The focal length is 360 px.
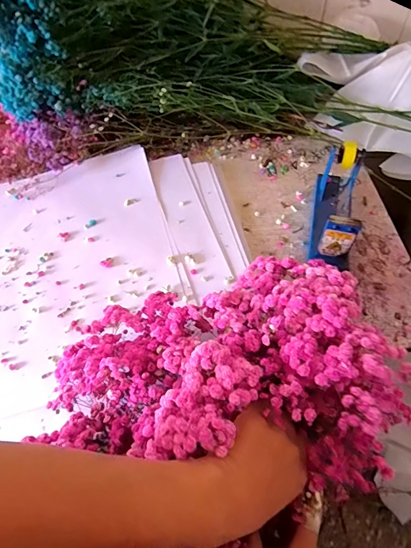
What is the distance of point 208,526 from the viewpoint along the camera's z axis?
0.854 feet

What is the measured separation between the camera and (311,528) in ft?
1.24

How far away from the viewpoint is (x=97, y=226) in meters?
0.62

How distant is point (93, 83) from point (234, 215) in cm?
37.3

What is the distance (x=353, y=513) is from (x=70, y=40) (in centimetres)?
120.4

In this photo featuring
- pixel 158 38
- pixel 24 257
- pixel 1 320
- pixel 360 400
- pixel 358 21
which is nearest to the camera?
pixel 360 400

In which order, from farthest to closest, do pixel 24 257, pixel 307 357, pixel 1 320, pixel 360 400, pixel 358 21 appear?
pixel 358 21 → pixel 24 257 → pixel 1 320 → pixel 307 357 → pixel 360 400

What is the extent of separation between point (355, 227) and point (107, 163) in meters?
0.48

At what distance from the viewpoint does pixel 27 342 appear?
0.50 meters

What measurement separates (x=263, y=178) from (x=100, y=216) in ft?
1.05

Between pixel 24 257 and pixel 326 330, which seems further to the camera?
pixel 24 257

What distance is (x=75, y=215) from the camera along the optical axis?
633 millimetres

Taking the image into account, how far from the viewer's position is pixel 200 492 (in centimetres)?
26.9

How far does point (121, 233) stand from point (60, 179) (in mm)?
185

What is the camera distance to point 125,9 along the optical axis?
601 millimetres

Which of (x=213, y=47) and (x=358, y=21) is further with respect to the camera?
(x=358, y=21)

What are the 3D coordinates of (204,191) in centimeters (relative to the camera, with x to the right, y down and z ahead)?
(-0.3, -15.3, 66.1)

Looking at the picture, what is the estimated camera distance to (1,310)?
1.744ft

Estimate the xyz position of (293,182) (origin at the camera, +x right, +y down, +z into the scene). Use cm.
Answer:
(16.8, -17.7, 69.4)

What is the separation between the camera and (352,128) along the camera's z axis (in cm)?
72.3

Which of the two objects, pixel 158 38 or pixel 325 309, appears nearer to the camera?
pixel 325 309

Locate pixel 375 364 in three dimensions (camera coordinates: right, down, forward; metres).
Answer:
(0.135, 0.071, 0.295)

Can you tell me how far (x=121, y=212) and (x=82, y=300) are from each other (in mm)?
184
